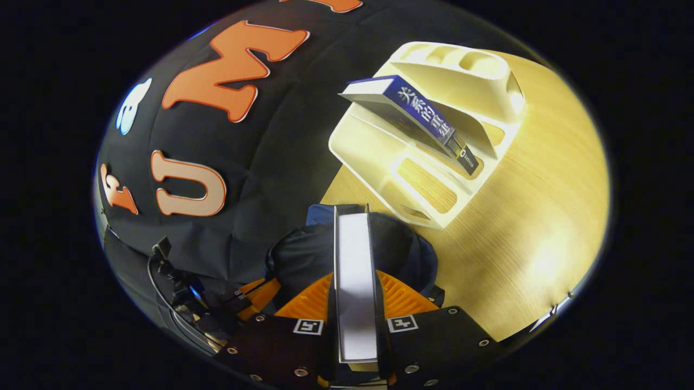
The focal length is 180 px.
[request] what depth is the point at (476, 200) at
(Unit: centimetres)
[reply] roughly 23.7 cm
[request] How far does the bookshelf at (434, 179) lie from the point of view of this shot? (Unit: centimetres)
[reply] roughly 31.8 cm
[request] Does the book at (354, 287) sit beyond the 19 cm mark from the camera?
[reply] no
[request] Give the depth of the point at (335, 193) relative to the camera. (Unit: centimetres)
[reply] roughly 63.6 cm
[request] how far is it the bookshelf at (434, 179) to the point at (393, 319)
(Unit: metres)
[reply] roughly 0.316 m
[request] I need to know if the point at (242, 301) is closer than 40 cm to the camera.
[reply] yes
